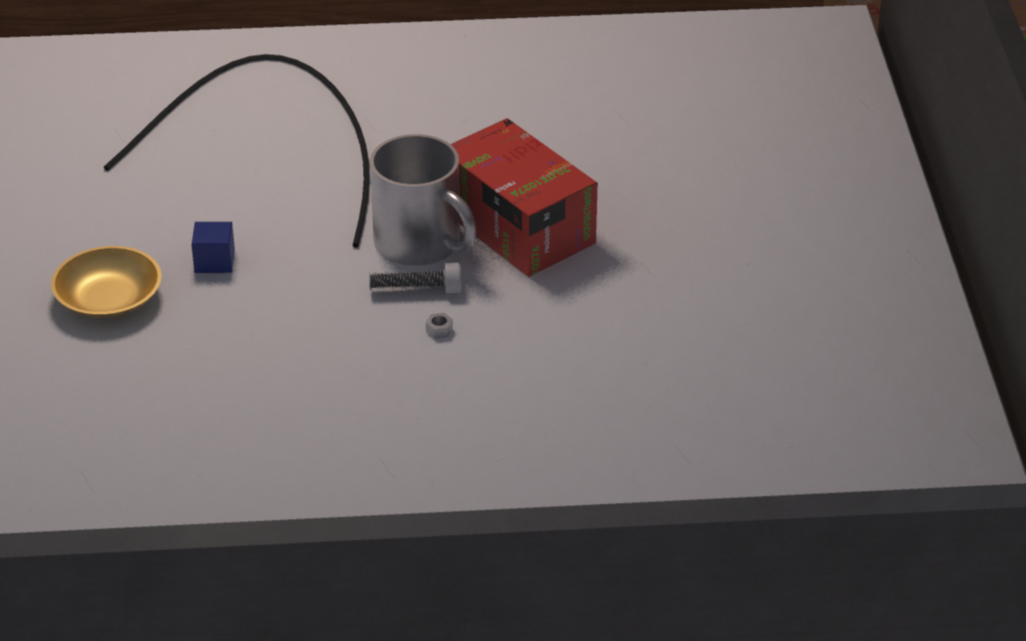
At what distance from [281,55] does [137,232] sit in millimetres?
283

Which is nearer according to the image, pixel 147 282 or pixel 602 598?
pixel 602 598

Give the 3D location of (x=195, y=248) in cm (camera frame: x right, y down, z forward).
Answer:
(-26.2, -5.9, 200.8)

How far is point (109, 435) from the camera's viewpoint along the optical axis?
187.1 cm

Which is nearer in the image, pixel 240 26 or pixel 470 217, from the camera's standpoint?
pixel 470 217

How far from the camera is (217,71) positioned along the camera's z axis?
2248 millimetres

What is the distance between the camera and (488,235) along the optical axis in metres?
2.045

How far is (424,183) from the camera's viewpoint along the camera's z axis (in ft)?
6.776

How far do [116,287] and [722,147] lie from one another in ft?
1.813

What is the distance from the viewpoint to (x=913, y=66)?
2231mm

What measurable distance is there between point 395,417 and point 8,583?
513mm

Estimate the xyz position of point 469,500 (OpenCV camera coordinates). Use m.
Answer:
(-0.033, 0.134, 1.816)

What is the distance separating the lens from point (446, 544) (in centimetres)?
142.9

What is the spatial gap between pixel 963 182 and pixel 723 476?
1.296 feet

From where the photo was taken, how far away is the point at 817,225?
2.076m

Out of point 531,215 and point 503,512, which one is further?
point 531,215

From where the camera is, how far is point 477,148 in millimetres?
2051

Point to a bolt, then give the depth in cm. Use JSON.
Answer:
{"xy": [421, 279], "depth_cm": 199.4}

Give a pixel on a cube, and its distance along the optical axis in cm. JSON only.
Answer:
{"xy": [213, 247], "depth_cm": 200.7}
